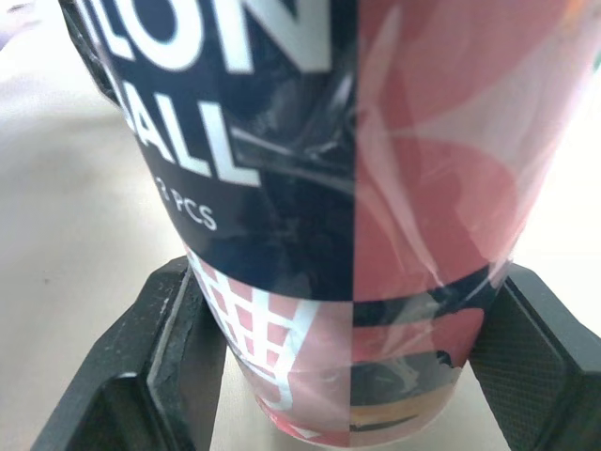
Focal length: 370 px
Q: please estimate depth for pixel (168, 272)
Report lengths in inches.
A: 2.8
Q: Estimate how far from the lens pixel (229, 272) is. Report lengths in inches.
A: 2.1
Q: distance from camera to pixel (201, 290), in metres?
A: 0.069
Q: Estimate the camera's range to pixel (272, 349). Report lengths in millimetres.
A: 59
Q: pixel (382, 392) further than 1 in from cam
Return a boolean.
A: true
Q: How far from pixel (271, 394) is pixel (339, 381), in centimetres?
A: 1.5
